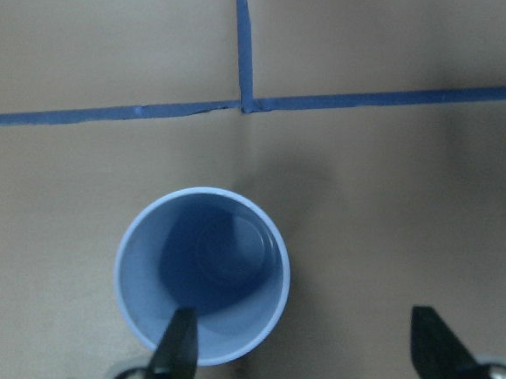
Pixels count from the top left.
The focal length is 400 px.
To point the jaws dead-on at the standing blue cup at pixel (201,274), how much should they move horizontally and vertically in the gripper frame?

left by 6.2 centimetres, then down by 2.3 centimetres

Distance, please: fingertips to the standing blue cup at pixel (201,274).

~12.6 centimetres

